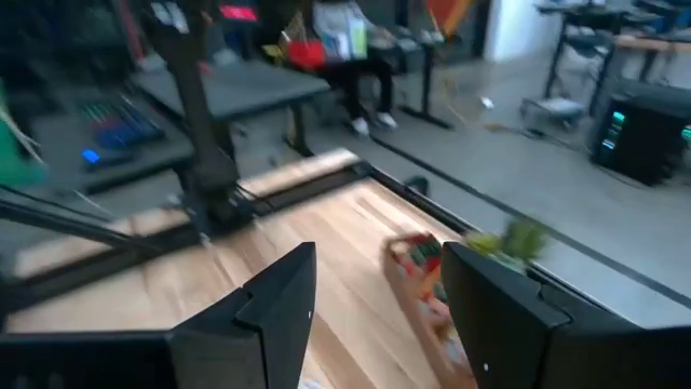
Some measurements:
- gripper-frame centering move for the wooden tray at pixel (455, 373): Right by 11.1 centimeters, down by 29.0 centimeters.
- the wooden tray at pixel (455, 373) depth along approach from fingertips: 21.7 centimeters.
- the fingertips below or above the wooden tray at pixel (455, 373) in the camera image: Above.
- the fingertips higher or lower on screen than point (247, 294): Higher.
